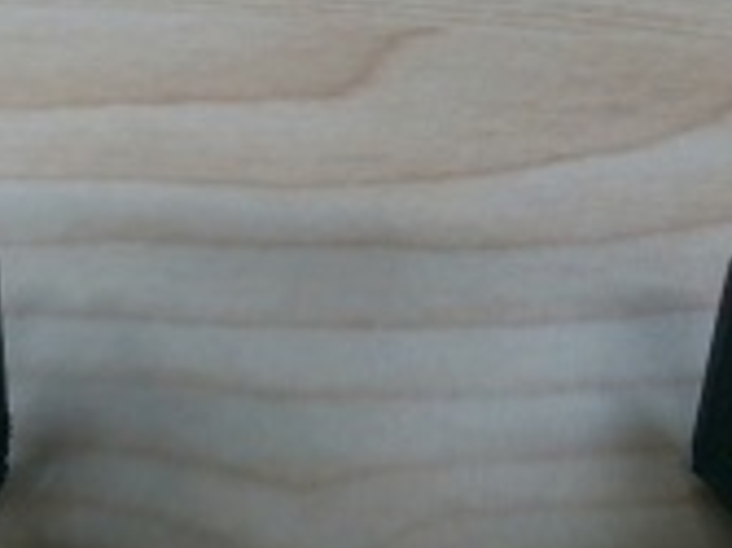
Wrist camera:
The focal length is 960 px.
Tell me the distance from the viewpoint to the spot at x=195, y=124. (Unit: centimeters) 12.5 cm.
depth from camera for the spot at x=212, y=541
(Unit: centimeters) 10.0 cm.
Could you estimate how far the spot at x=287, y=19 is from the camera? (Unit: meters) 0.136 m.
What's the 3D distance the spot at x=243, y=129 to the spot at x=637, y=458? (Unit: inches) 2.5 in.
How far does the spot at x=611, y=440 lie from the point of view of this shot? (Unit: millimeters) 109 mm.
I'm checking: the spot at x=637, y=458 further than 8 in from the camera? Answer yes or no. No.
